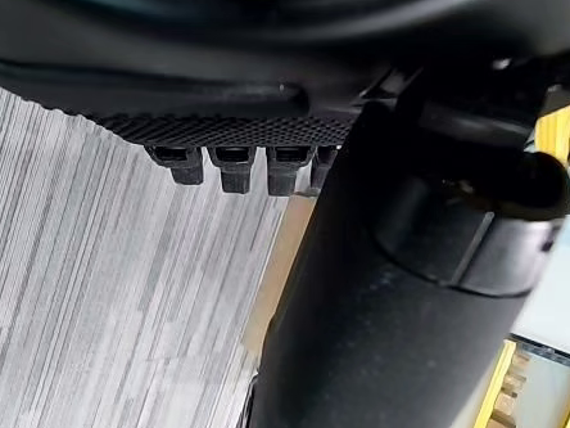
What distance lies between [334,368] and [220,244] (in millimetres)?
991

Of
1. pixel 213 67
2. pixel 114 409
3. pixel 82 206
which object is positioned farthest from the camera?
pixel 114 409

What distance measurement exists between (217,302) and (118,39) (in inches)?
43.57

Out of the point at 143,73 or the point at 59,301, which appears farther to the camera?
the point at 59,301

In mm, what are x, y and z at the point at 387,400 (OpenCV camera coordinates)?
(19, 34, 72)

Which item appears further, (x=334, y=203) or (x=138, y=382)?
(x=138, y=382)

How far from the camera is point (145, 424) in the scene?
1.000 meters

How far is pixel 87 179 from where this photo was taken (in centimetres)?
69.6

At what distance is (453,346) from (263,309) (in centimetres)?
117.4

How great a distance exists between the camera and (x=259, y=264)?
1234 millimetres

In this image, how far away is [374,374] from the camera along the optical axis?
0.070 metres

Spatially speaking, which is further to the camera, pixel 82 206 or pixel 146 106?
pixel 82 206

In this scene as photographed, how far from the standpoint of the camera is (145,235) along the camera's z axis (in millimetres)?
832

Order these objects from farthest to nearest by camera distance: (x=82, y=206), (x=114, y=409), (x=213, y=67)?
(x=114, y=409) > (x=82, y=206) > (x=213, y=67)

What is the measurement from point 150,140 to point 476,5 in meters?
0.082

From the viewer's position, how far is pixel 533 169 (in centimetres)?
6.3

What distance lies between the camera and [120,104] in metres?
0.067

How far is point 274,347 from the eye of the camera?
0.082 meters

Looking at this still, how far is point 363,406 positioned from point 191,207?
877mm

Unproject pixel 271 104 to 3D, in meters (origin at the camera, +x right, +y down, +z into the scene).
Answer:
(-0.002, -0.018, 0.067)

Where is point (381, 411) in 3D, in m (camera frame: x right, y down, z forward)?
(0.018, 0.037, 0.074)

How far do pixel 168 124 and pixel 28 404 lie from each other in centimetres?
87.7

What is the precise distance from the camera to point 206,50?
5.3 cm
